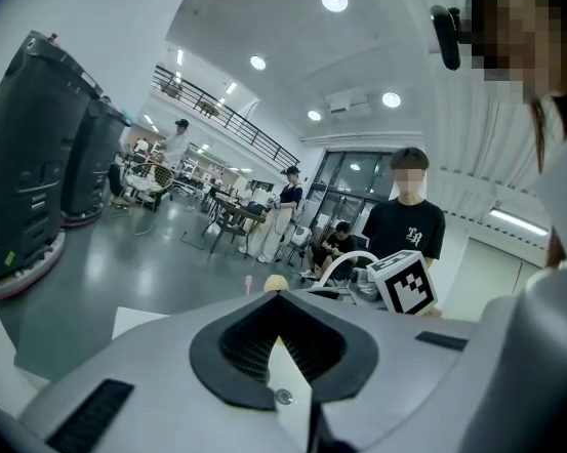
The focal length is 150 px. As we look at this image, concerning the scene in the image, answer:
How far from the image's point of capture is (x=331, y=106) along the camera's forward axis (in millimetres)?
4275

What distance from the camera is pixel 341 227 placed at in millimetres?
2105

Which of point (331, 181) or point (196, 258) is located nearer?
point (196, 258)

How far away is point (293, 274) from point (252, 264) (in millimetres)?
716

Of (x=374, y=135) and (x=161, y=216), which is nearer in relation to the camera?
(x=161, y=216)

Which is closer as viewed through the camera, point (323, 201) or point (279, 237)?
point (279, 237)

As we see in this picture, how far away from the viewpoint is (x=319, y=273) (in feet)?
7.33

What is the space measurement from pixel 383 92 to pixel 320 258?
5.00 metres

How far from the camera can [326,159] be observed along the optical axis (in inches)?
250.83

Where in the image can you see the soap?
(274, 284)

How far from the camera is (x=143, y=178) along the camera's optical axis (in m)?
1.35

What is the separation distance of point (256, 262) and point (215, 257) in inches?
26.01

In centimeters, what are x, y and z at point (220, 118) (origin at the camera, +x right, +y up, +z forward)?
(-225.5, 392.2, 463.4)

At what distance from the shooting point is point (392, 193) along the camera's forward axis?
4041 mm

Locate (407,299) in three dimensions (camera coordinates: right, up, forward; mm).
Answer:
(139, -84, 142)

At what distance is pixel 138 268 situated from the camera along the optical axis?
92.7 centimetres

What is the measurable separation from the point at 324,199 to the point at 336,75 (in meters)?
4.32

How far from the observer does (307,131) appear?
6521 millimetres
